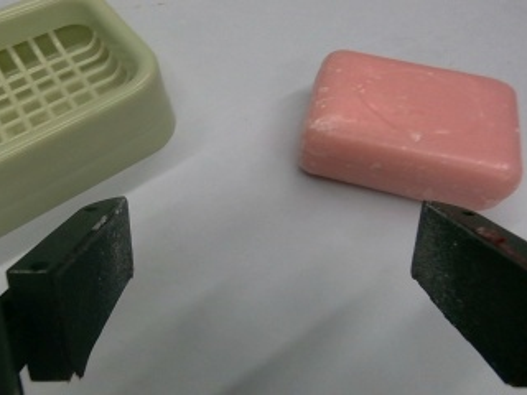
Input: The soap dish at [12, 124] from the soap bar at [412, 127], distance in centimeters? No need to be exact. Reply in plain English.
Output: They're about 16cm apart.
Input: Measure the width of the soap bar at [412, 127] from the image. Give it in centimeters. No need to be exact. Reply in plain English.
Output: 7cm, roughly.
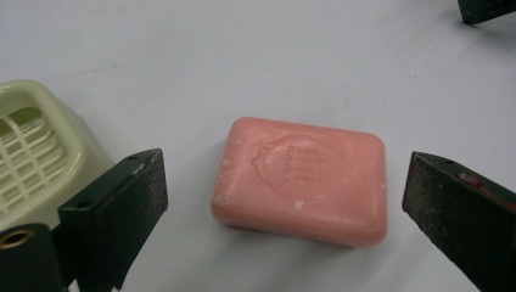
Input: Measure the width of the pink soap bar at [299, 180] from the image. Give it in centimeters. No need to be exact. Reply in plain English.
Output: 7cm, roughly.
